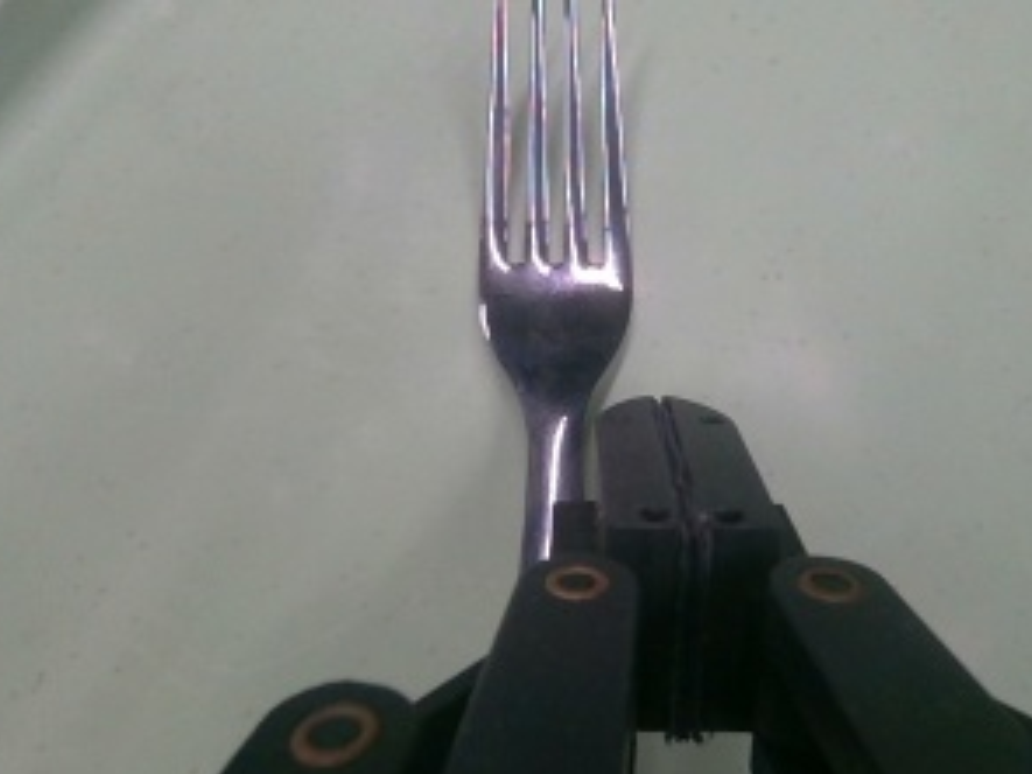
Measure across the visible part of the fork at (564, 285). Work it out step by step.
Actual size ≈ 2.4 cm
Opposite edges: (481, 285), (631, 285)
Apparent size = 631 - 481 = 150 px
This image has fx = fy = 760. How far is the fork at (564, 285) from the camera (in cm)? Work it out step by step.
Depth = focal length * actual size / apparent size = 760 * 2.4 / 150 = 12.2 cm
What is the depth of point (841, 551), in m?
0.113
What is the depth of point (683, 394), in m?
0.118
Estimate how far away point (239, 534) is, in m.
0.111
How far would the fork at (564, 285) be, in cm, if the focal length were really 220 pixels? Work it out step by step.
Depth = focal length * actual size / apparent size = 220 * 2.4 / 150 = 3.5 cm
